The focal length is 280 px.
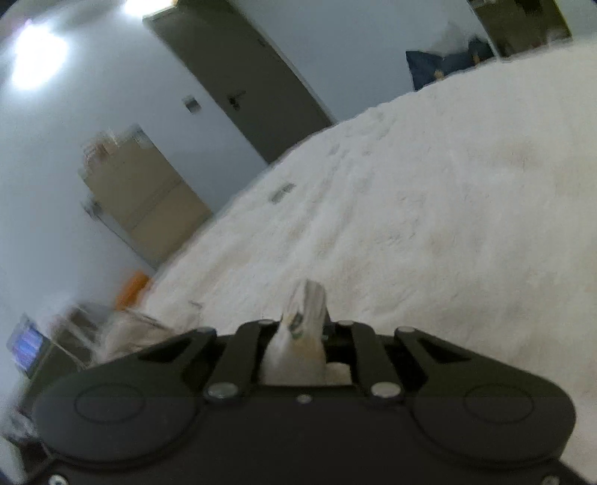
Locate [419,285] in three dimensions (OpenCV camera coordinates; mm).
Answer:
(87, 25, 199)

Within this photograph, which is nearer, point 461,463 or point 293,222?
point 461,463

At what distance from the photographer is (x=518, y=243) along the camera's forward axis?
165 mm

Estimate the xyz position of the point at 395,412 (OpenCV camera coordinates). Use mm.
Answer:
(19, 34, 50)

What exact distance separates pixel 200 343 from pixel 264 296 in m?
0.24

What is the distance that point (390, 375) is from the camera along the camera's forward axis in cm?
6.3

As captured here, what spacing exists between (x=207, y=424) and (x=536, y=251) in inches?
8.56

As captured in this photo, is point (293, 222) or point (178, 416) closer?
point (178, 416)

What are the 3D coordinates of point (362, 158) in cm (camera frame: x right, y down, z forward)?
(9.7, -16.2, 44.8)

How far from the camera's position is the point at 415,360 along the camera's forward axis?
0.225ft

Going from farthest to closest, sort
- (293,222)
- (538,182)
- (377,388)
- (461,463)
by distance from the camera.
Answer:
1. (293,222)
2. (538,182)
3. (377,388)
4. (461,463)

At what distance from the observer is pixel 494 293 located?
6.05 inches

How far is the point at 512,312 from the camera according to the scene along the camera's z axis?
13.5 centimetres

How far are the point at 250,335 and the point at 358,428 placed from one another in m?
0.05

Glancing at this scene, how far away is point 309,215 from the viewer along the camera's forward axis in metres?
0.40

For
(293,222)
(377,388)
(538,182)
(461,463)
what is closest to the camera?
(461,463)

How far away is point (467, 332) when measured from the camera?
147 millimetres

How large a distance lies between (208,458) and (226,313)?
30.7 cm

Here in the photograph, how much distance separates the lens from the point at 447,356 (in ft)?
0.24

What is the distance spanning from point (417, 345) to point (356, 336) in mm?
20

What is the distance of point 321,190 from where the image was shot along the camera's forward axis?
439 mm

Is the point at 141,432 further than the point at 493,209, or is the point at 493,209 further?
the point at 493,209

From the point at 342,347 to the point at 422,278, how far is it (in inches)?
5.42
